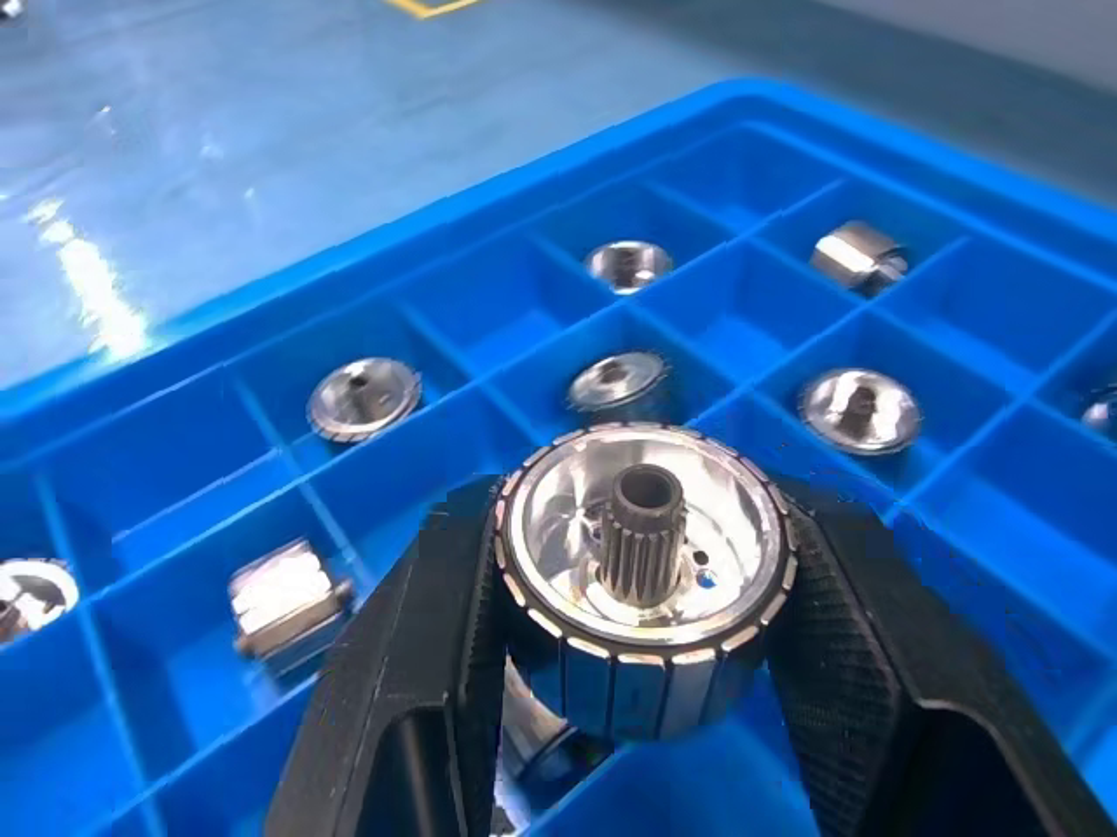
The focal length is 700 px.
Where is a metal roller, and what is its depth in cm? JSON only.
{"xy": [643, 558], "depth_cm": 7.3}
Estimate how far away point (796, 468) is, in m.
0.187
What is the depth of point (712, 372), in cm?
20.0
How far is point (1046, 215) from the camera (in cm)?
20.6
